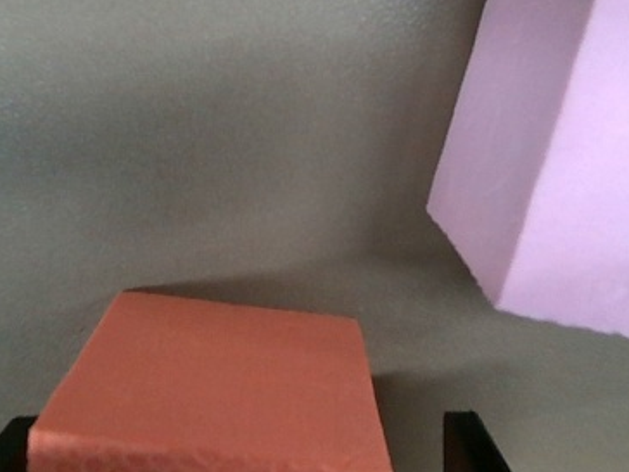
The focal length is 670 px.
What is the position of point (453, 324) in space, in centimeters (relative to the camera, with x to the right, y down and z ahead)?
(3.5, 2.2, 17.1)

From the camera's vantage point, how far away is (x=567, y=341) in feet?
0.570

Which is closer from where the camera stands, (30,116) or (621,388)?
(30,116)

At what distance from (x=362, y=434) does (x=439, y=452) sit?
6.9 centimetres

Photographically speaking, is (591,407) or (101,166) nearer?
(101,166)

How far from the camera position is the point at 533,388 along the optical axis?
0.582ft

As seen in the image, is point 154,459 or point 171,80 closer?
point 154,459

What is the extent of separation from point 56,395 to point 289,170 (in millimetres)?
71

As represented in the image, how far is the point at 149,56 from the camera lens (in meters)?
0.149

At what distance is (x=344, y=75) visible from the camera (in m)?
0.151

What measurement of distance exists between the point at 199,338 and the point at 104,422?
0.120ft

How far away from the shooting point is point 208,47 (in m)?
0.148

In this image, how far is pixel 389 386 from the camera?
176 millimetres

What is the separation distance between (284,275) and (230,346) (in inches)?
1.05

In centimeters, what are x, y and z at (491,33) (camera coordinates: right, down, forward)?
(3.6, -4.2, 13.5)

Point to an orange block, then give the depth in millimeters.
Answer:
[204,408], 121 millimeters

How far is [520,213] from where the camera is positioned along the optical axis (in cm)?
10.1

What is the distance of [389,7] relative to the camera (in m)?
0.147
